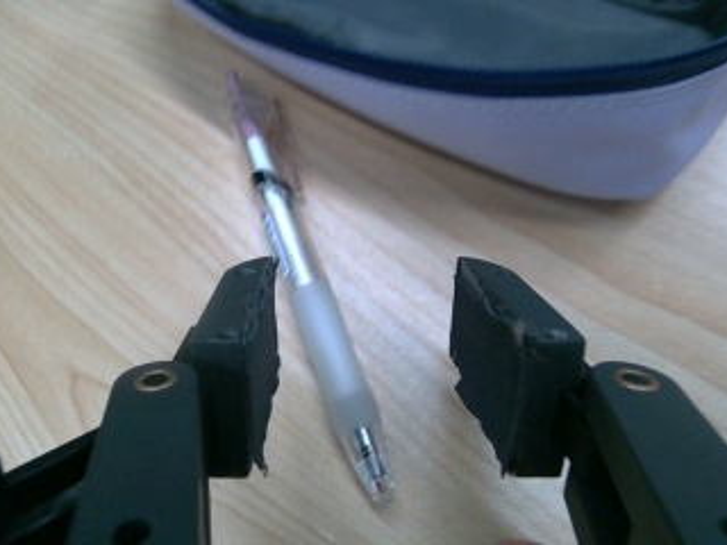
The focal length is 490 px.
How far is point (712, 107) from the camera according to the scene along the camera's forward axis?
0.402 feet

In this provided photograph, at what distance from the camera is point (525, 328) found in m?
0.076

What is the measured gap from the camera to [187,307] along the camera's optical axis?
0.452ft

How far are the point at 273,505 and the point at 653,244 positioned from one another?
117 millimetres

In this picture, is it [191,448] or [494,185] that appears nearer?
[191,448]

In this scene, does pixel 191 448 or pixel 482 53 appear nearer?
pixel 191 448

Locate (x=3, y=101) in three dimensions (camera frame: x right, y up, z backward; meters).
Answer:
(-0.148, 0.070, -0.190)

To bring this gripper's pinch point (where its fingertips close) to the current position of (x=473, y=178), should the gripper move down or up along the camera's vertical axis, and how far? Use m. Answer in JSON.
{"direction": "up", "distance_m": 0.037}

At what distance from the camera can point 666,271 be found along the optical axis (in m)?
0.132

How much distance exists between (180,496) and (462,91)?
102 mm

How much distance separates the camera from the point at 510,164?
132 millimetres

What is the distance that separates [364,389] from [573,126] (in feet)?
0.257

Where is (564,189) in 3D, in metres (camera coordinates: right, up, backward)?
(0.053, 0.022, -0.135)

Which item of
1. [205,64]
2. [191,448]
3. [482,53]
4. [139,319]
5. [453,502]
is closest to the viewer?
[191,448]

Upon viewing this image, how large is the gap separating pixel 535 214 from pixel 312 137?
75 millimetres

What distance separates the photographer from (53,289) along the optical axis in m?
0.144

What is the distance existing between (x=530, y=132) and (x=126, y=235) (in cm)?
12.1

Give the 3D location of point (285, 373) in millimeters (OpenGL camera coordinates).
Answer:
(-21, -26, -127)

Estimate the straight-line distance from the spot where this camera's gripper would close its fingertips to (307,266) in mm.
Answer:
33

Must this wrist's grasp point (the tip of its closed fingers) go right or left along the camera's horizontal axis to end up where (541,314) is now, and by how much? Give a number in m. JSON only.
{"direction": "right", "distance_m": 0.028}

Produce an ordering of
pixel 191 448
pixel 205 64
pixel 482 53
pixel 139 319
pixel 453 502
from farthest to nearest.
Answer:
pixel 205 64 → pixel 482 53 → pixel 139 319 → pixel 453 502 → pixel 191 448

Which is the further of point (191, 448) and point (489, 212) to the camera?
point (489, 212)

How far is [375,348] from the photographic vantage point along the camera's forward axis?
12.8 cm

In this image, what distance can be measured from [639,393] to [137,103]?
0.185 metres

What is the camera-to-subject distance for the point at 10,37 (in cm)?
21.1

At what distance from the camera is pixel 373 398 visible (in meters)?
0.121

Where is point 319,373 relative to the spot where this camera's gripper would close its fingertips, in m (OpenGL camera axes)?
(-0.011, -0.017, -0.012)
